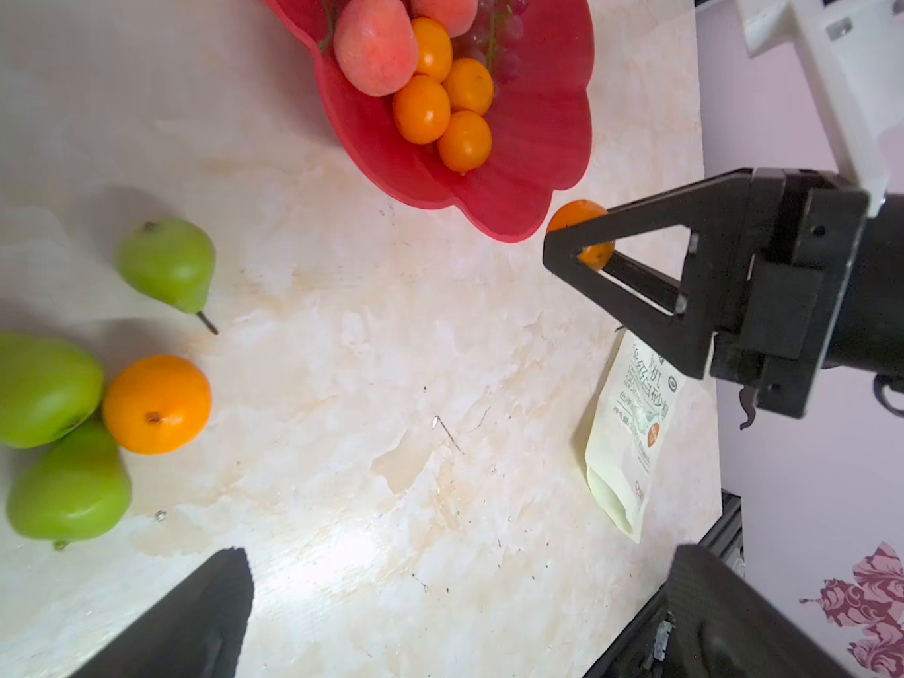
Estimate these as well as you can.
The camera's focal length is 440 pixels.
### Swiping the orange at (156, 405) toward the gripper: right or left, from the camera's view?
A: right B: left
A

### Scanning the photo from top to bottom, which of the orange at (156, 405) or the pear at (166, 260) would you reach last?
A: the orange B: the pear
A

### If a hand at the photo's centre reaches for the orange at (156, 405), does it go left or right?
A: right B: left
B

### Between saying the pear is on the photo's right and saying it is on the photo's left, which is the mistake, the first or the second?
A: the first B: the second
A

